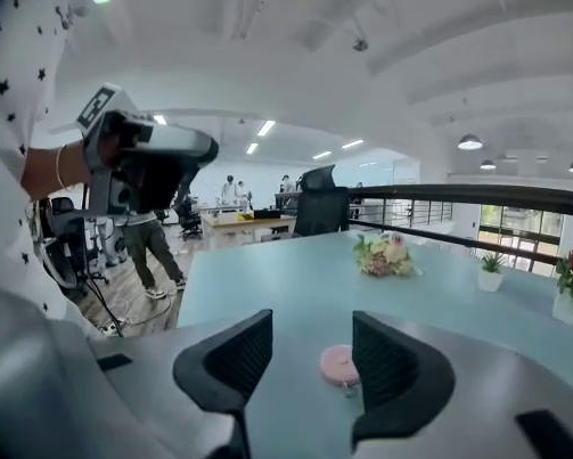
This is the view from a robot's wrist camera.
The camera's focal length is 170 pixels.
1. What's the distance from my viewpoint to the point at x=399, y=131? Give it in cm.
335 cm
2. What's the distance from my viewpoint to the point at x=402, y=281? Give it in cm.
33 cm
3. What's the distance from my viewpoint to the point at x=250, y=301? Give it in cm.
32 cm
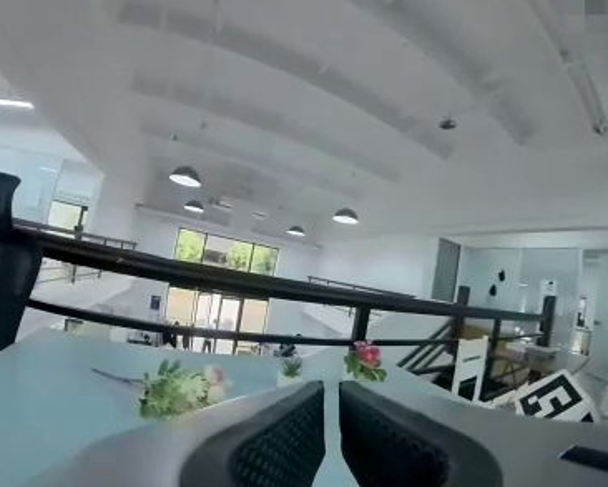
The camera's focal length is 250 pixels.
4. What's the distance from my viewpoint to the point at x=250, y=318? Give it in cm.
808 cm
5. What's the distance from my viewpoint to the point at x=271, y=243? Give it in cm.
719 cm
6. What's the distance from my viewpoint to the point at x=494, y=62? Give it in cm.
202 cm
